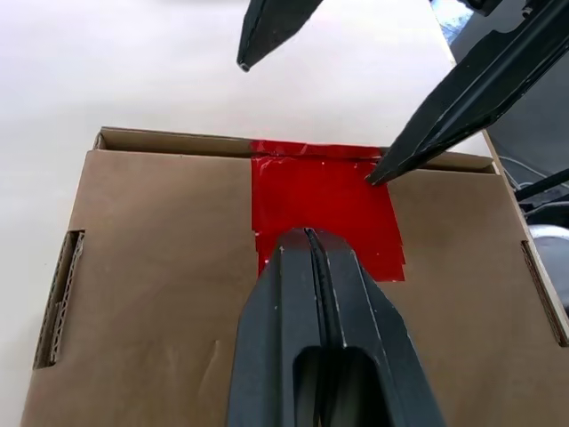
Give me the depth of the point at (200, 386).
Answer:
80 mm or so.
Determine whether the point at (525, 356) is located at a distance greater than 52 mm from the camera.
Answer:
Yes.
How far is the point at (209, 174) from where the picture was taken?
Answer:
That's 111 mm.
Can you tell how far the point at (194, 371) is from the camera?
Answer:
Roughly 83 mm from the viewpoint.
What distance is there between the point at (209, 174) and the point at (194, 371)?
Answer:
It comes to 58 mm.
